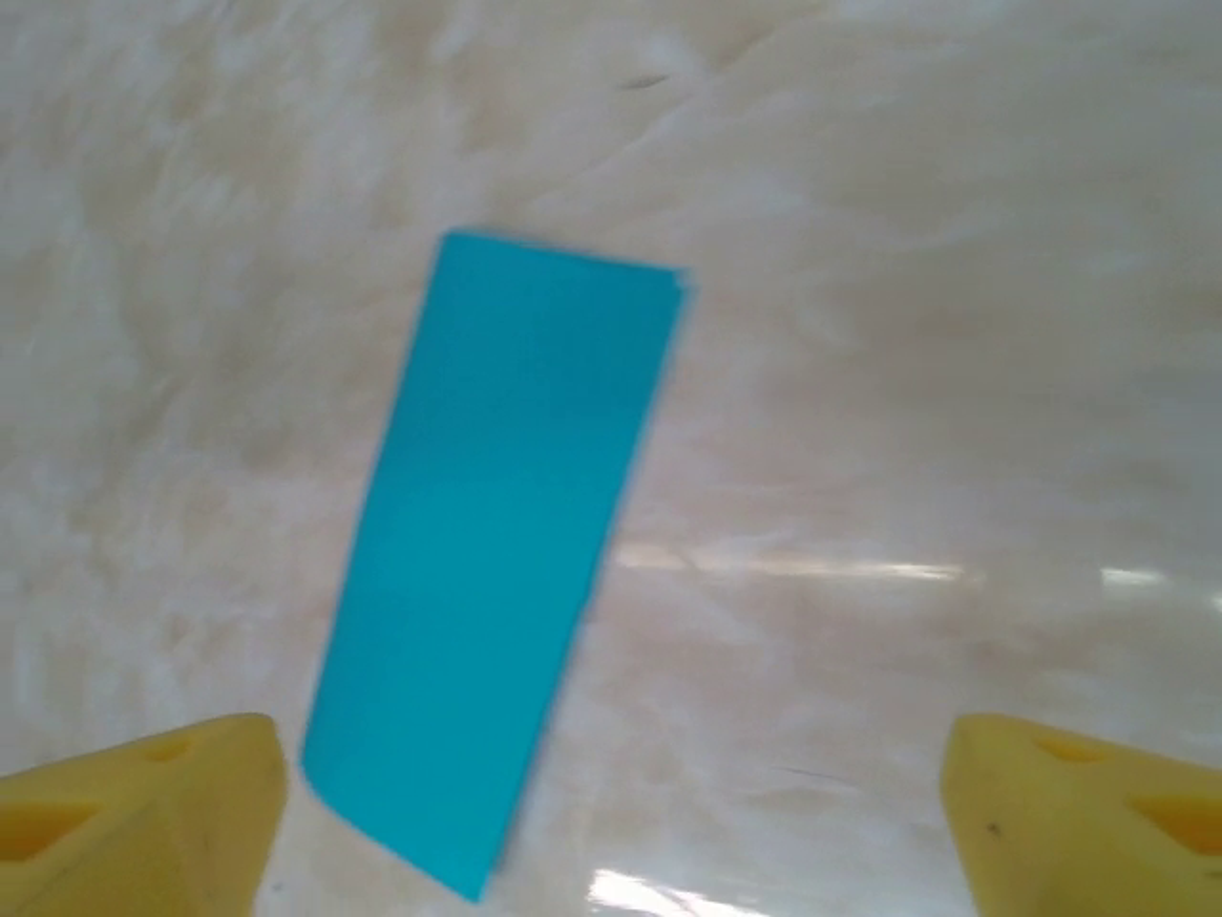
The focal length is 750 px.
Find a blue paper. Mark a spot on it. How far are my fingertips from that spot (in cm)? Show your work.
Where the fingertips would meet: pixel (616, 750), depth ≈ 9.3 cm
Blue paper: pixel (537, 358), depth ≈ 22.8 cm
Forward = object depth - fingertip depth = 22.8 - 9.3 = 13.5 cm
Right of the fingertips ≈ -2.3 cm
Down from the fingertips ≈ -6.8 cm
Distance = √(forward² + right² + down²) = √(13.5² + (-2.3)² + (-6.8)²) = 15.3 cm
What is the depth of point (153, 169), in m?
0.327
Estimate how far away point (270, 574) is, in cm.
27.4
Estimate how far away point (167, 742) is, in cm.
8.2
